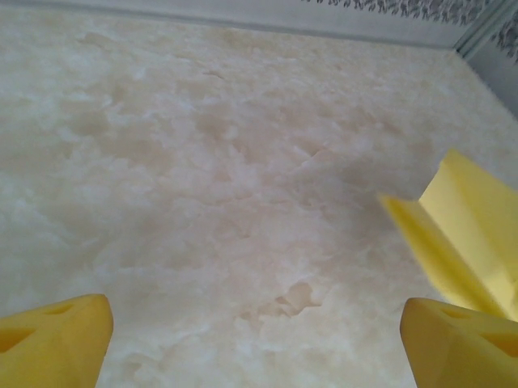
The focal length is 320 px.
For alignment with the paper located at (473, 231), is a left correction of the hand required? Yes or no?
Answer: No.
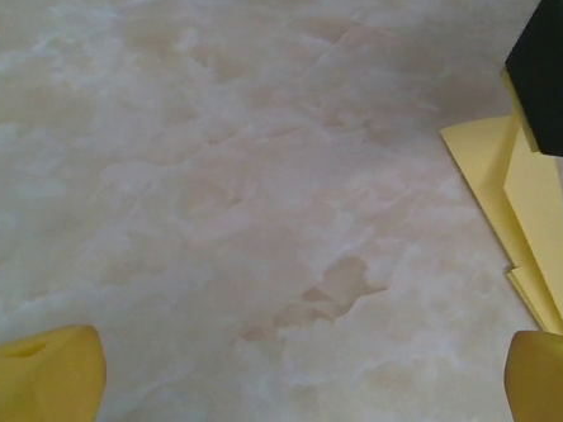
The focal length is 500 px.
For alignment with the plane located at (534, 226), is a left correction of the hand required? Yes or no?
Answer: No.
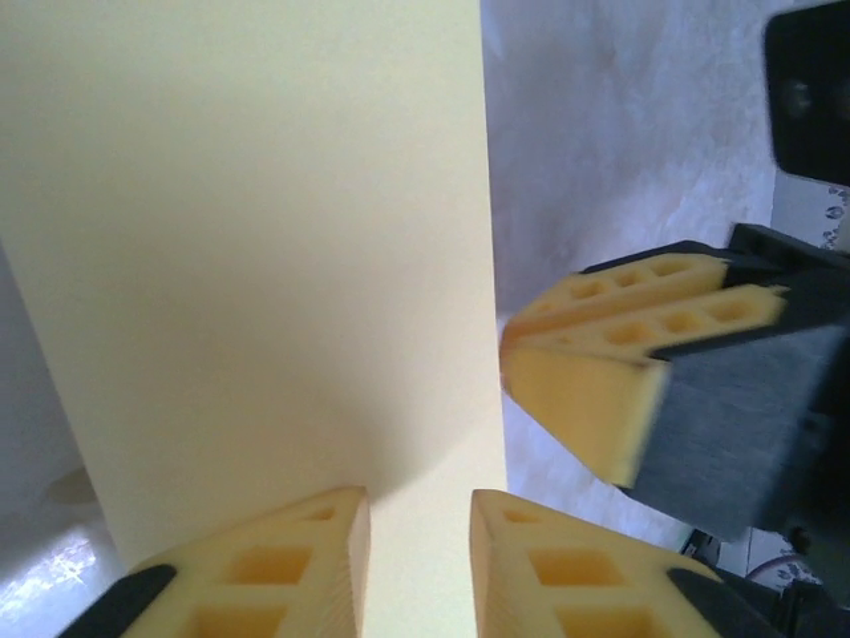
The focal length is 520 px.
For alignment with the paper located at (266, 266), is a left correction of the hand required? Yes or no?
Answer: Yes.
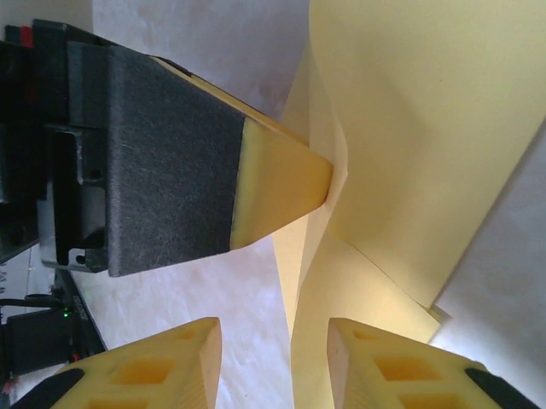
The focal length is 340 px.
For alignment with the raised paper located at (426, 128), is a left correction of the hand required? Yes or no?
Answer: No.
